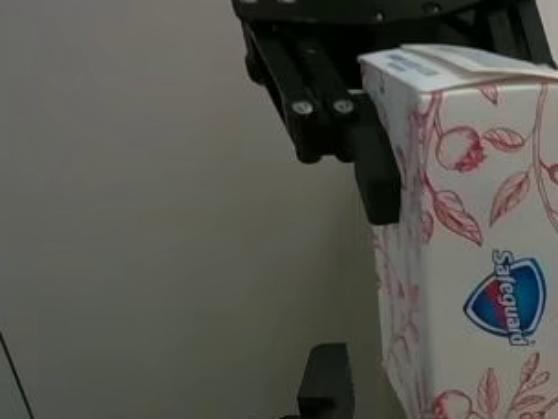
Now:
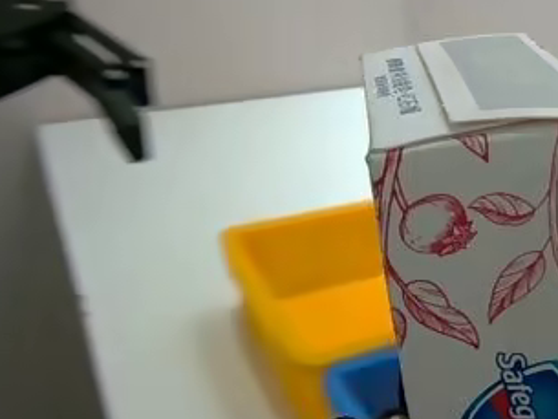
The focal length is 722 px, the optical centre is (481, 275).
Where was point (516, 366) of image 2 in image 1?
moved
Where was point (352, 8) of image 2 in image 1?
out of view
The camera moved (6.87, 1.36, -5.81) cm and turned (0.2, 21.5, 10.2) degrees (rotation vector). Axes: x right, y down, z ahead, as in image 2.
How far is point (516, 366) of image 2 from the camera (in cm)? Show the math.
In image 1: it moved, so can't triangulate
Depth by eye ≈ 12.4 cm
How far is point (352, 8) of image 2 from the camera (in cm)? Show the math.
In image 1: out of view, so can't triangulate
Depth by eye ≈ 96.4 cm
